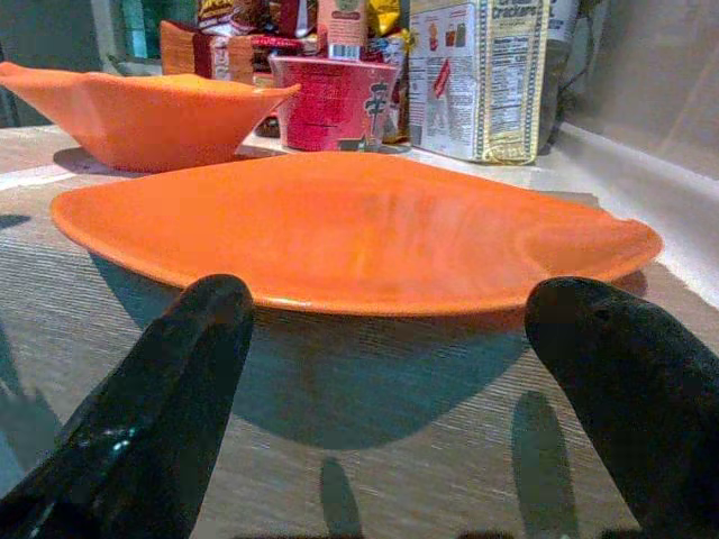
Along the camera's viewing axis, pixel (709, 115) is 0.24m out.
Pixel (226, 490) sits 0.20m from the camera.
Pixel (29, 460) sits 0.25m from the camera.
